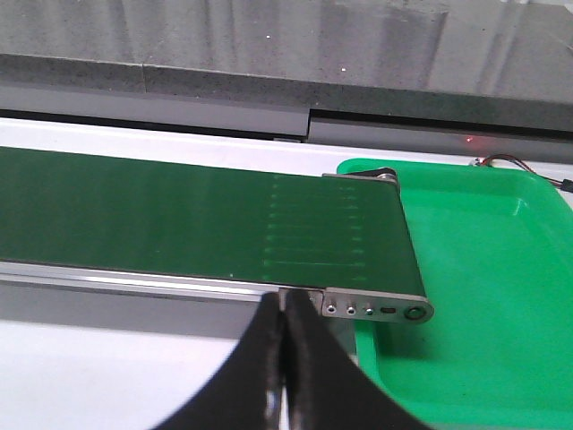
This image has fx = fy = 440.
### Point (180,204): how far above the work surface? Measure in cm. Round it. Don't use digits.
Seven centimetres.

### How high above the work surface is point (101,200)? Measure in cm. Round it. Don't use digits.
Seven centimetres.

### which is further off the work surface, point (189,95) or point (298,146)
Point (189,95).

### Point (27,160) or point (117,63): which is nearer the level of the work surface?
Point (27,160).

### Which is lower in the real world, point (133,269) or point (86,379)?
Point (86,379).

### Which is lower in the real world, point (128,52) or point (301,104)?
Point (301,104).

